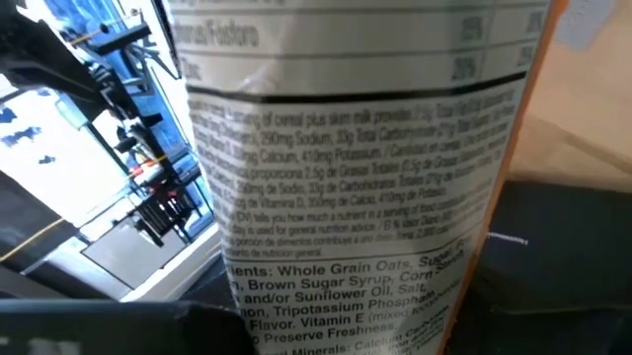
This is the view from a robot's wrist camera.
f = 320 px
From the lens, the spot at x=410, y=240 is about 6cm away.
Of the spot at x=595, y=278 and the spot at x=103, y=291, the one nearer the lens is the spot at x=595, y=278.
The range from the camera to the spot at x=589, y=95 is 27cm.
